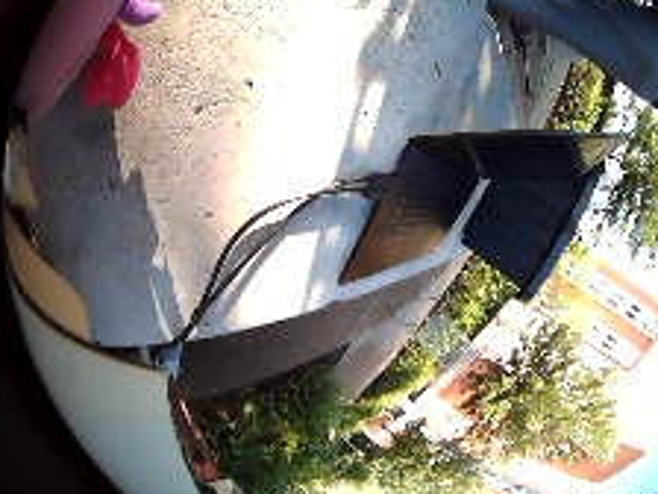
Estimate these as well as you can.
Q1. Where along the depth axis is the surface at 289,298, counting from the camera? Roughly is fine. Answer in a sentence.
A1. From the lens, the surface at 289,298 is about 33 cm away.

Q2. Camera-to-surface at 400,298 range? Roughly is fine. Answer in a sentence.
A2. Seen from the camera, the surface at 400,298 lies at a depth of 237 cm.

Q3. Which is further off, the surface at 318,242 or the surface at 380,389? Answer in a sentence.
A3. Between the surface at 318,242 and the surface at 380,389, the greater distance from the camera belongs to the surface at 380,389.

